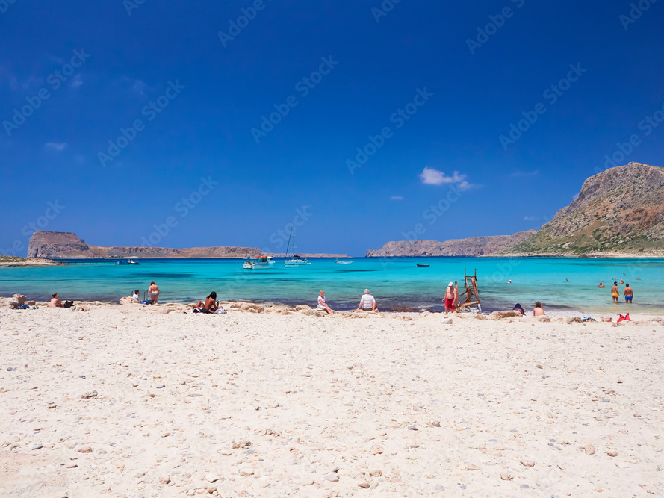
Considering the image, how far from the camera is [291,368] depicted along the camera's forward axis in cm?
793

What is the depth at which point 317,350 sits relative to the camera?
369 inches

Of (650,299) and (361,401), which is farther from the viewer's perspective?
(650,299)

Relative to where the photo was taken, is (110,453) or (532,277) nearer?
(110,453)

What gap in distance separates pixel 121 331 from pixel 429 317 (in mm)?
11042

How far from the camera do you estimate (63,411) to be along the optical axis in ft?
18.8

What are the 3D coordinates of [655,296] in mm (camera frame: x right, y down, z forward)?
(23121, 3459, 26026)

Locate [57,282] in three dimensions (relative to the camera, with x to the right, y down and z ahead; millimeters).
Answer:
(-34115, 4263, 46534)

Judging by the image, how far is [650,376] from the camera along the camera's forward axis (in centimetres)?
718

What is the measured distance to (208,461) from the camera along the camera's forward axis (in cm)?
438

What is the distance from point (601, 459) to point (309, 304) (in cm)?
2252

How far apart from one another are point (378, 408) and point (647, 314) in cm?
1966

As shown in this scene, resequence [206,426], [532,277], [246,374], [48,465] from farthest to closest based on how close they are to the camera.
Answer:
[532,277] → [246,374] → [206,426] → [48,465]

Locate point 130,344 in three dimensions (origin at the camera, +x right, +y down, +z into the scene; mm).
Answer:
(-5246, 2506, 9697)

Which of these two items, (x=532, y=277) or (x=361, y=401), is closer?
(x=361, y=401)

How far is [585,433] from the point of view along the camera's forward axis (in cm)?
502

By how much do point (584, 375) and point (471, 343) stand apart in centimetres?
311

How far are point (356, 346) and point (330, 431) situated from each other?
4676 mm

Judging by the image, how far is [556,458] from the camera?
440cm

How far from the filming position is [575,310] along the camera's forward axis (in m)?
21.6

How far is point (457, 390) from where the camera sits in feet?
22.1

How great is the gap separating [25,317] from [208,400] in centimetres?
1076

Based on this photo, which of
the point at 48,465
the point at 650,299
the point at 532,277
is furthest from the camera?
the point at 532,277
